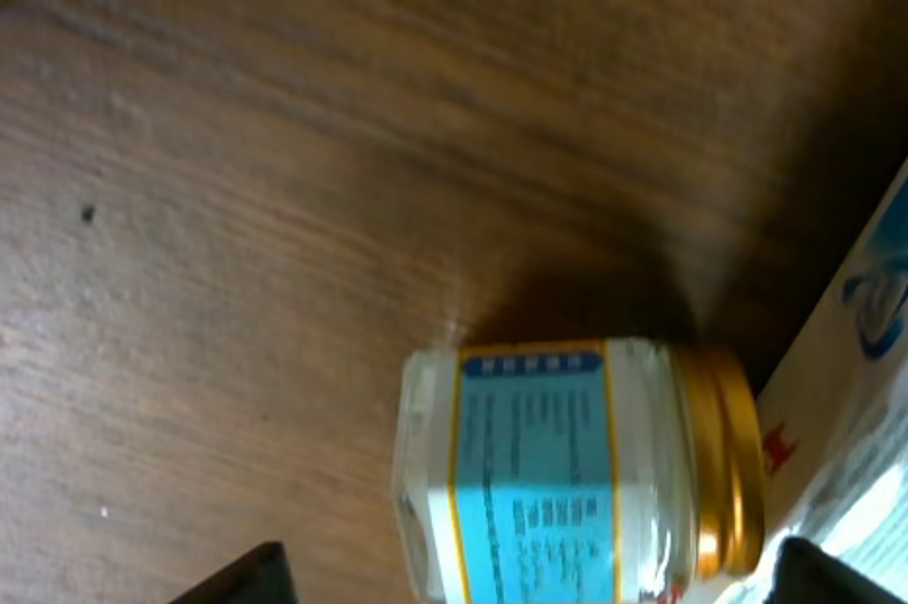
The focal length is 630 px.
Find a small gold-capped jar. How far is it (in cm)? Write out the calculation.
Pixel: (582, 474)
Edges: (396, 483), (761, 464)
Size in the image = sqrt((761 - 396)**2 + (483 - 464)**2) = 365 px
Actual size ~ 5.0 cm
Depth = focal length * actual size / size in the image = 630 * 5.0 / 365 = 8.6 cm
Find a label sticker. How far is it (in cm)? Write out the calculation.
Pixel: (533, 449)
Edges: (451, 480), (613, 473)
Size in the image = sqrt((613 - 451)**2 + (480 - 473)**2) = 162 px
Actual size ~ 2.1 cm
Depth = focal length * actual size / size in the image = 630 * 2.1 / 162 = 8.2 cm
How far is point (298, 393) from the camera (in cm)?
12.2
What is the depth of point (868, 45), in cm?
9.7
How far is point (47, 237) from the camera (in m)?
0.109
